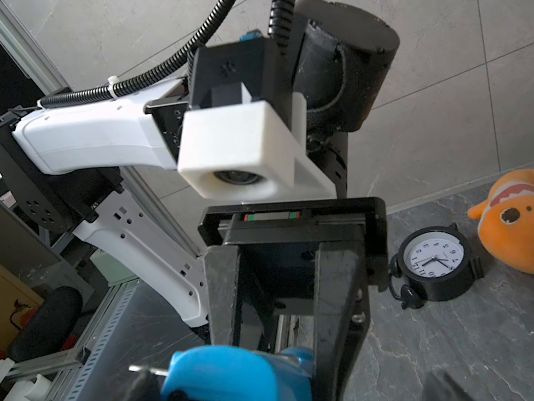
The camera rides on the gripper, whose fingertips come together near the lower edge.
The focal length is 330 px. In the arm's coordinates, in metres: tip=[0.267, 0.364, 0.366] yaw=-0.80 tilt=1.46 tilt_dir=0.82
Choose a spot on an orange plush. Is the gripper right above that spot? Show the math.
Orange plush: at (532, 225)
Going straight down, the gripper lands at: (298, 384)
Error right in the image ≈ 0.202 m
Error up in the image ≈ 0.268 m
Image right, in the arm's axes = (cos(yaw), sin(yaw)) = (cos(-0.80), sin(-0.80)) = (0.697, -0.717)
Image up, in the arm's axes = (-sin(yaw), cos(yaw)) = (0.717, 0.697)
Move = error right × image right + error up × image up = 0.202 × (0.697, -0.717) + 0.268 × (0.717, 0.697) = (0.333, 0.042) m
New position = tip + move = (0.267, 0.364) + (0.333, 0.042) = (0.600, 0.406) m
Length of the move = √(0.333² + 0.042²) = 0.336 m
Lined up (within 0.02 m)? 0.336 ≥ 0.02, so no
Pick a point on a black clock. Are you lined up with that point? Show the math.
Black clock: at (437, 263)
Going straight down, the gripper lands at: (298, 384)
Error right in the image ≈ 0.092 m
Error up in the image ≈ 0.307 m
Image right, in the arm's axes = (cos(yaw), sin(yaw)) = (cos(-0.80), sin(-0.80)) = (0.697, -0.717)
Image up, in the arm's axes = (-sin(yaw), cos(yaw)) = (0.717, 0.697)
Move = error right × image right + error up × image up = 0.092 × (0.697, -0.717) + 0.307 × (0.717, 0.697) = (0.284, 0.148) m
New position = tip + move = (0.267, 0.364) + (0.284, 0.148) = (0.551, 0.512) m
Length of the move = √(0.284² + 0.148²) = 0.320 m
Lined up (within 0.02 m)? 0.320 ≥ 0.02, so no
